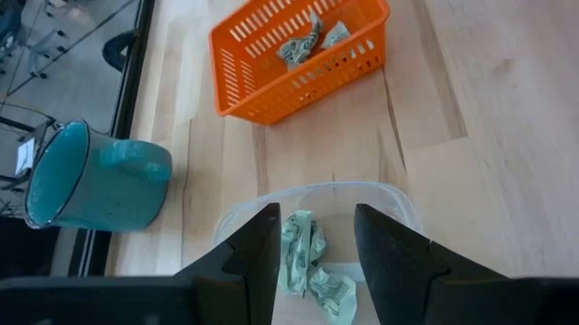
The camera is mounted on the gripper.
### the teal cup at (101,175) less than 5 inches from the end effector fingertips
no

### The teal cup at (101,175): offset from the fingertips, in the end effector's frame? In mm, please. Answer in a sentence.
Move the gripper 188 millimetres left, 46 millimetres down and 155 millimetres forward.

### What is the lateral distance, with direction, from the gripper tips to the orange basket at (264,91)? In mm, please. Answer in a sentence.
Compared with the fingertips, the orange basket at (264,91) sits off to the side by 32 millimetres left.

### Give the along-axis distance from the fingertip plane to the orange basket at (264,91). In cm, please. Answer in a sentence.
Along where the gripper points, the separation between its tips and the orange basket at (264,91) is 13.8 centimetres.

